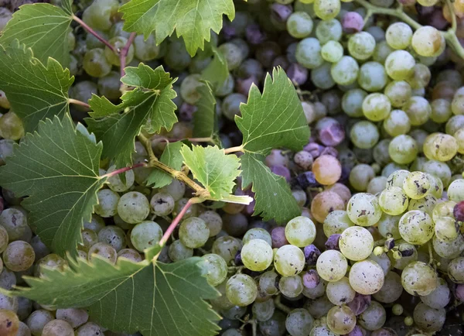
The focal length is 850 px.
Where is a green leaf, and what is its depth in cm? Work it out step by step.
Position in the image: (133, 112)
Edges: (103, 156), (168, 73)
Size in pixels = sqrt((168 - 103)^2 + (156 - 73)^2) = 105 px
Real size: about 4.8 cm
Distance = focal length * real size / size in pixels = 850 * 4.8 / 105 = 38.9 cm
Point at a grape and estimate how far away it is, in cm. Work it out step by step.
Position in the image: (356, 243)
Edges: (346, 229), (366, 257)
Size in pixels = sqrt((366 - 346)^2 + (257 - 229)^2) = 34 px
Real size: about 1.5 cm
Distance = focal length * real size / size in pixels = 850 * 1.5 / 34 = 37.5 cm
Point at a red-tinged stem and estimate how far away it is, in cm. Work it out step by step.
Position in the image: (123, 169)
Edges: (100, 176), (145, 163)
Size in pixels = sqrt((145 - 100)^2 + (176 - 163)^2) = 47 px
Real size: about 2.1 cm
Distance = focal length * real size / size in pixels = 850 * 2.1 / 47 = 38.0 cm
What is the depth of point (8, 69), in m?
0.39
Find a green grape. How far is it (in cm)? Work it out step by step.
Position in the image: (416, 227)
Edges: (401, 217), (432, 236)
Size in pixels = sqrt((432 - 401)^2 + (236 - 217)^2) = 36 px
Real size: about 1.6 cm
Distance = focal length * real size / size in pixels = 850 * 1.6 / 36 = 37.8 cm
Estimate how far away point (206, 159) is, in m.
0.37
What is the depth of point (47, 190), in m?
0.38
